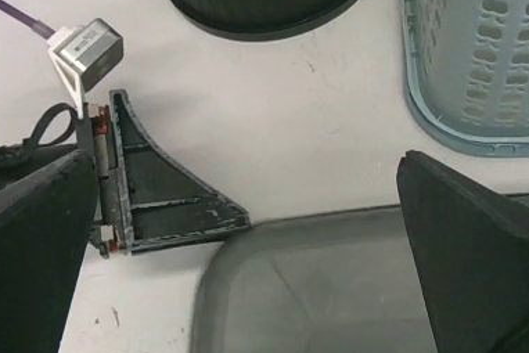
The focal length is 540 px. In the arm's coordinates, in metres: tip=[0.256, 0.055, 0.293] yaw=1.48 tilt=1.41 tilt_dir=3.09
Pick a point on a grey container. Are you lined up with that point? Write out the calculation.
Grey container: pixel (362, 319)
Where the gripper would land if it went straight down: (341, 312)
Error right in the picture ≈ 0.013 m
Error up in the picture ≈ -0.005 m
Picture right, in the arm's axes = (cos(yaw), sin(yaw)) = (cos(1.48), sin(1.48)) = (0.091, 0.996)
Picture up, in the arm's axes = (-sin(yaw), cos(yaw)) = (-0.996, 0.091)
Move = error right · picture right + error up · picture up = 0.013 · (0.091, 0.996) + (-0.005) · (-0.996, 0.091) = (0.006, 0.012) m
Target = tip + move = (0.256, 0.055) + (0.006, 0.012) = (0.262, 0.067) m
Distance to move = √(0.006² + 0.012²) = 0.013 m
Lined up (within 0.02 m)? 0.013 < 0.02, so yes
